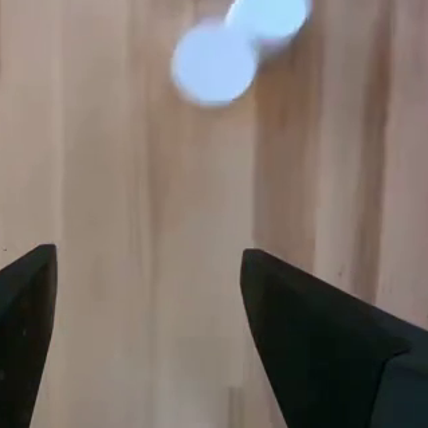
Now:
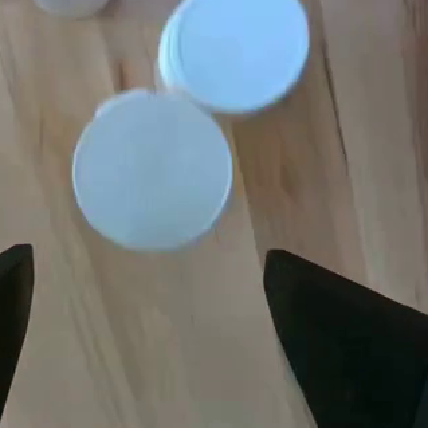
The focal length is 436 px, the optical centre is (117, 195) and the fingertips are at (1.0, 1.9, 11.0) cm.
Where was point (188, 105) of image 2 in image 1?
[240, 32]
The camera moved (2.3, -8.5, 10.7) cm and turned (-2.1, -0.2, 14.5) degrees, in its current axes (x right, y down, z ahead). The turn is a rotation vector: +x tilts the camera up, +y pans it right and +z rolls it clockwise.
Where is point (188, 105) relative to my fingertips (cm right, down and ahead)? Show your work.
Match in image 1: (240, 32)
Lens distortion: small
With the camera's turn undone = (240, 32) rotated by (2.1, 0.2, -14.5) degrees = (196, -13)
Disparity in y = -13 - 105 = -118 px
Pixels from centre = -13 - 195 = -208 px
Depth = (focal length * move down - pixels from centre * move ahead) / disparity = (436 * (-8.5) - (-208) * 10.7) / (-118) = (-3706 - (-2225.6)) / (-118) = -1480.4 / (-118) = 12.5 cm
Right of the camera = (x - centre x) * depth / focal length = (188 - 117) * 12.5 / 436 = 2.0 cm
Down from the camera = (y - centre y) * depth / focal length = (105 - 195) * 12.5 / 436 = -2.6 cm
Offset = (right, down, depth) - fingertips = (2.0, -2.6, 12.5) - (1.0, 1.9, 11.0) = (1.0, -4.5, 1.5) cm
Between the fingers? no
